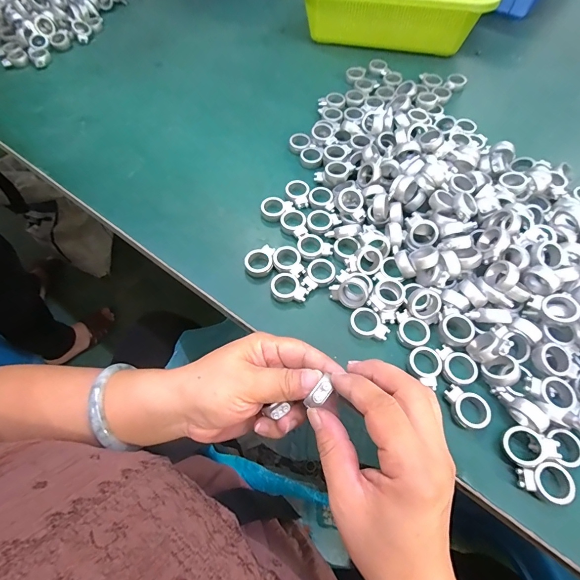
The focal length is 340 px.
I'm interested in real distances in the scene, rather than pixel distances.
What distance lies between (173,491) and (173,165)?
0.329 m

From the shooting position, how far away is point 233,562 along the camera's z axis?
0.195 metres

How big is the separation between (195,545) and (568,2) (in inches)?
34.40

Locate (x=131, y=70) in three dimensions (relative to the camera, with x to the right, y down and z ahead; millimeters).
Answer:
(-222, -308, 477)

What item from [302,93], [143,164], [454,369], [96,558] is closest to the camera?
[96,558]

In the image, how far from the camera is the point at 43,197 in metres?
0.908

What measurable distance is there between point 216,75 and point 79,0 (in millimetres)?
270

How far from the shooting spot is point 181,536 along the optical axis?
0.189 meters

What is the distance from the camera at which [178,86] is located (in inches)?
17.92

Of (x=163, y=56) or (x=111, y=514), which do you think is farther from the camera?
(x=163, y=56)

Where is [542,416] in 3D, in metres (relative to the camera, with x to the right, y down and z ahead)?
(0.178, 0.089, 0.240)

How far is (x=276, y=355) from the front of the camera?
0.799 feet

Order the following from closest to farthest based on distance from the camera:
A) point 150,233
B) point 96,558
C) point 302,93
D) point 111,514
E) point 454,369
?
point 96,558 < point 111,514 < point 454,369 < point 150,233 < point 302,93

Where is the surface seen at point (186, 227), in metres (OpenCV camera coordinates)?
(-0.107, -0.065, 0.349)

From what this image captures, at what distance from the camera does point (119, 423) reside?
240 millimetres

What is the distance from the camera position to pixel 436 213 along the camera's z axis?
32.5 centimetres

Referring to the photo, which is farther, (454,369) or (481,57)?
(481,57)

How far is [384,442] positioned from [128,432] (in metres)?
0.179

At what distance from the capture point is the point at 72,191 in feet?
1.199

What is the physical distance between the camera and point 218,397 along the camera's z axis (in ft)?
0.715

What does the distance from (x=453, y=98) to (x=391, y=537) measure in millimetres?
500

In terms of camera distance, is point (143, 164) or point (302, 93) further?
point (302, 93)

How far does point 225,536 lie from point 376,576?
92 mm
